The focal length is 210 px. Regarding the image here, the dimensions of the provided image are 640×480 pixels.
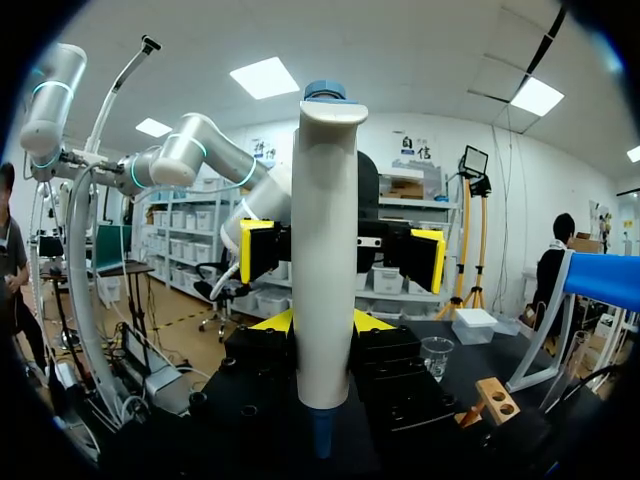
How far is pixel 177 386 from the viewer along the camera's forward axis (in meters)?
0.587

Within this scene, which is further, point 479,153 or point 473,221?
point 473,221

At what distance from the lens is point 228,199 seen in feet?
7.876

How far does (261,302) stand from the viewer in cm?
199.7

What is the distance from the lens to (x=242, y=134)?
9.406ft

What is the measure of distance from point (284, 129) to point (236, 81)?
3.356 feet

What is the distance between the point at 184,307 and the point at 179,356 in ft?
3.675

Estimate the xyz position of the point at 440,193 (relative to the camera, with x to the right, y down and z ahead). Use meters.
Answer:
(1.310, -0.449, 2.095)

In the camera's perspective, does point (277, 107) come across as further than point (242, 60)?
Yes

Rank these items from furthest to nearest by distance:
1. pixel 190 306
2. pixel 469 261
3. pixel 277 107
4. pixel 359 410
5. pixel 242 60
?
pixel 277 107
pixel 190 306
pixel 469 261
pixel 242 60
pixel 359 410

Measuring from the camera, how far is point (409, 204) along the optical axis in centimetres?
170.6

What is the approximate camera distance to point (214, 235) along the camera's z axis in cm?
224.2

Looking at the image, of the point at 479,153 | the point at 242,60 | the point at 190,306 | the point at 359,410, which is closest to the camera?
the point at 359,410

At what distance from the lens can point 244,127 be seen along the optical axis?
9.410 feet

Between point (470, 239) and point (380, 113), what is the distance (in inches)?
73.74

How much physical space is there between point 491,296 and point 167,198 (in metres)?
4.771

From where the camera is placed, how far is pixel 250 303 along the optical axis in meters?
2.111

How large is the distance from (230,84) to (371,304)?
9.594ft

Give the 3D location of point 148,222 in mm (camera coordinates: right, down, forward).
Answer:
(-3129, -192, 2793)

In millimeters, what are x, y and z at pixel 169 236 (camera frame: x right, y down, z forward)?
(-2452, 51, 2695)

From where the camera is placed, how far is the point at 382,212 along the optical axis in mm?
2198

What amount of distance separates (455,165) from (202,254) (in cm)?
326.4
